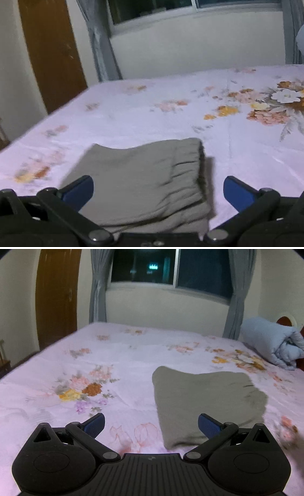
A string stretched from the pants at (x=142, y=179) to the surface at (x=191, y=7) would measure 1.60 m.
Between the surface at (x=90, y=12) and the pants at (x=142, y=179), the more distant from the lens is the surface at (x=90, y=12).
Looking at the surface at (x=216, y=72) and the surface at (x=191, y=7), the camera sits closer to the surface at (x=216, y=72).
Of the surface at (x=53, y=147) and the surface at (x=60, y=91), the one sitting further away is the surface at (x=60, y=91).
The depth of the surface at (x=57, y=165) is 0.54 m.
The depth of the surface at (x=31, y=68) is 2.17 m.
